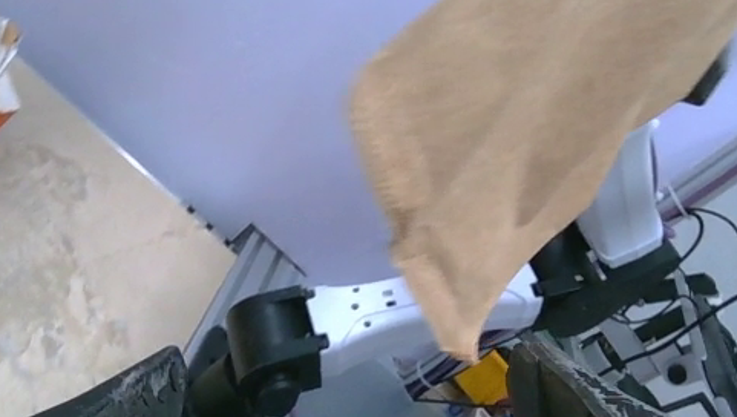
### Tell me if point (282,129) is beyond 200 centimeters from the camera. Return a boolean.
False

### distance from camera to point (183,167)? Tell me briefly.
81.8 centimeters.

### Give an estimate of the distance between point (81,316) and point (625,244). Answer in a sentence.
I get 45.6 centimeters.

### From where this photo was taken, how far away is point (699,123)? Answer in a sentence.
I'd estimate 71.4 centimeters.

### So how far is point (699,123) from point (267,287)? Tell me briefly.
Best guess: 52.6 centimeters.

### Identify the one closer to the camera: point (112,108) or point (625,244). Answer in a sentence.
That's point (625,244).

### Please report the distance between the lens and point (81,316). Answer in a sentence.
The camera is 56.5 centimeters from point (81,316).

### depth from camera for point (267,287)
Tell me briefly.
79.1 centimeters.

